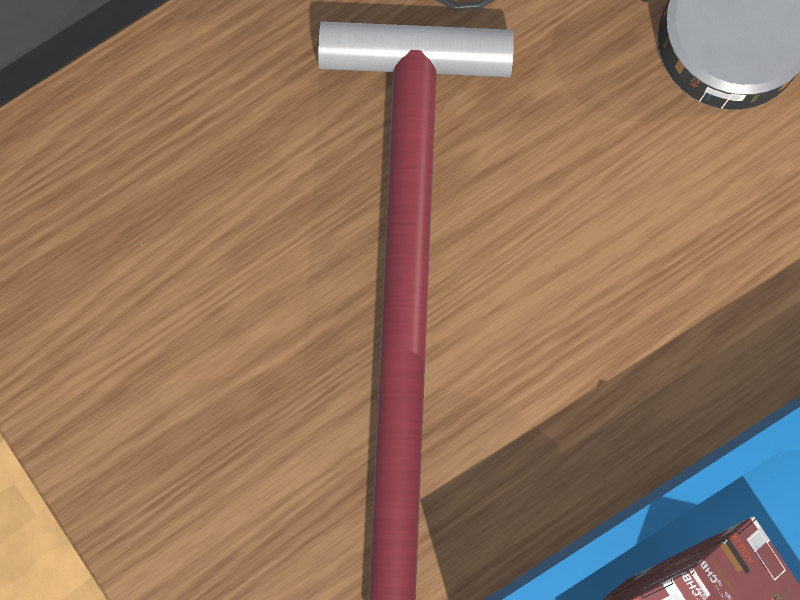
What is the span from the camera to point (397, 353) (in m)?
0.727

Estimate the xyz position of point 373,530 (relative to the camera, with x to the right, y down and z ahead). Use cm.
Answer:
(-1.4, 12.3, 71.7)

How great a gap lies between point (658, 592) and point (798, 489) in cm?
14.7

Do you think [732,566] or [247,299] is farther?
[247,299]

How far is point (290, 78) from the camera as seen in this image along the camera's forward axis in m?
0.782

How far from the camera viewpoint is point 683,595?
623 mm

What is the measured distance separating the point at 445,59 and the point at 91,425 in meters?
0.285

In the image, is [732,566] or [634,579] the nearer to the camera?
[732,566]

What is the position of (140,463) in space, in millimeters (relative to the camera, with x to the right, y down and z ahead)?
(-143, 90, 740)

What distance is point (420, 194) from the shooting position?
745mm

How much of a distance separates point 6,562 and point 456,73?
0.870 m

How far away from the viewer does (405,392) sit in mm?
723

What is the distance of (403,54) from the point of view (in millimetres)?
760

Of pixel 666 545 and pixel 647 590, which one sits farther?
pixel 666 545

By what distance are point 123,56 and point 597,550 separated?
39.1 cm

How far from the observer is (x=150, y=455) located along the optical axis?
74.1 centimetres

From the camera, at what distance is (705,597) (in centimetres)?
61.5

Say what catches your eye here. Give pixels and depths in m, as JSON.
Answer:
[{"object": "hammer", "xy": [406, 258], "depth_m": 0.737}]
